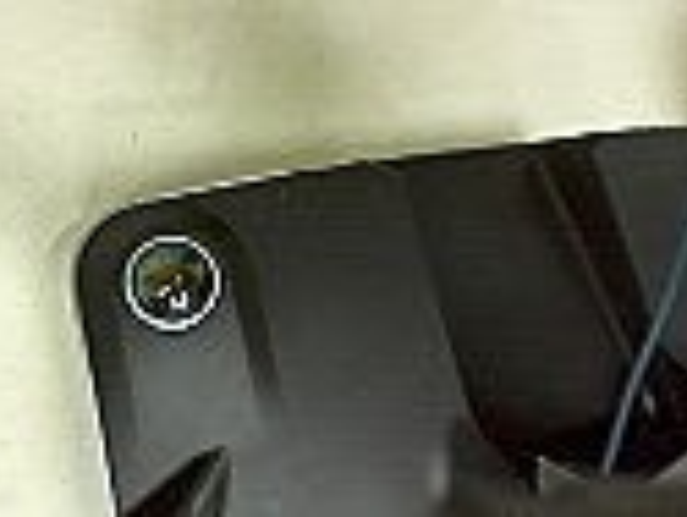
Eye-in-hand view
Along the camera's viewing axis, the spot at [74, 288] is 26.0 cm out.
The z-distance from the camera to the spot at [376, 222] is 33.9 cm.
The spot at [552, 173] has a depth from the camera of 46.5 cm.
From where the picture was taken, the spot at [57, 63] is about 52.8 cm away.
